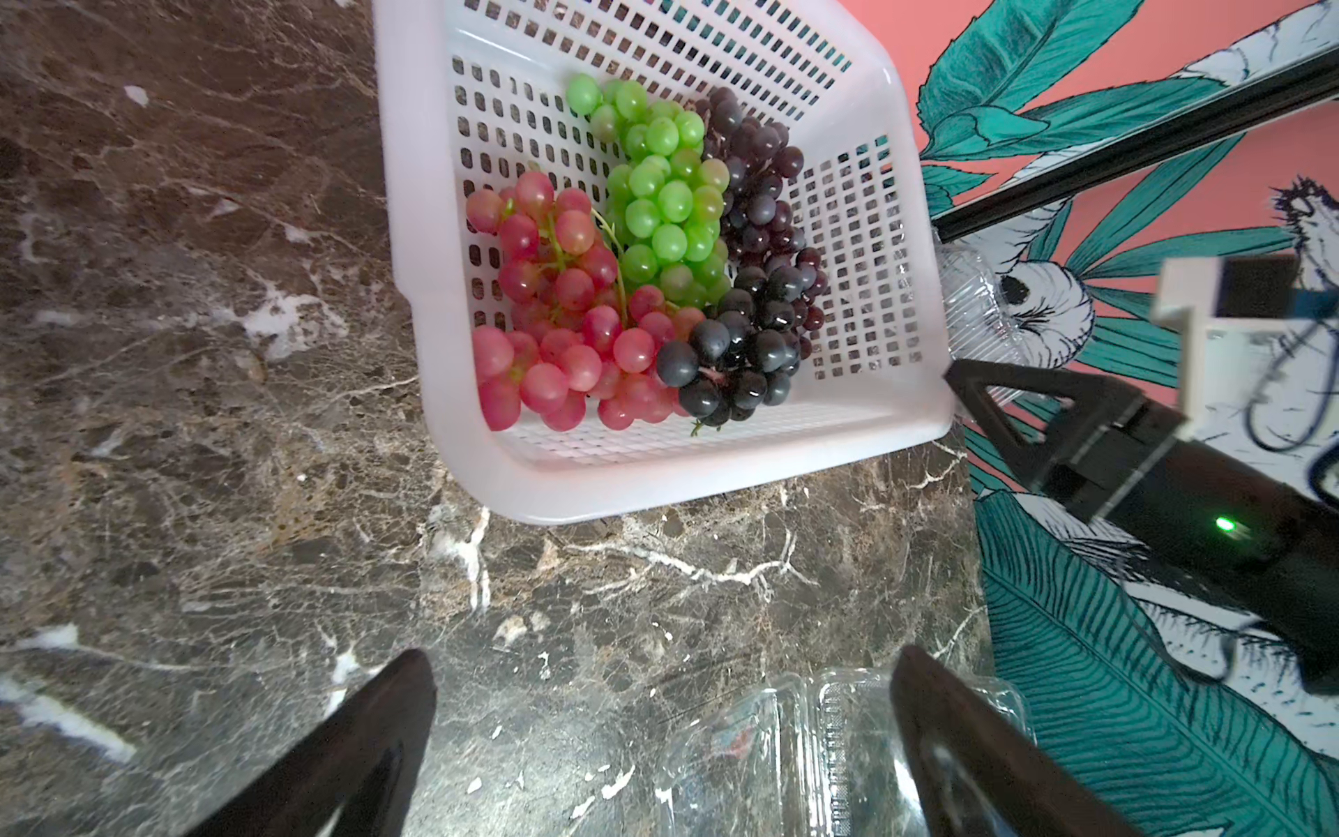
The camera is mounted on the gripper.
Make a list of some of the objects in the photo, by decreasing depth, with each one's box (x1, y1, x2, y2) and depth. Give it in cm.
1. clear plastic container: [655, 669, 1031, 837]; 35.0 cm
2. white plastic basket: [375, 0, 954, 524]; 24.2 cm
3. green grape bunch: [567, 74, 732, 307]; 24.0 cm
4. red grape bunch: [467, 172, 703, 432]; 20.9 cm

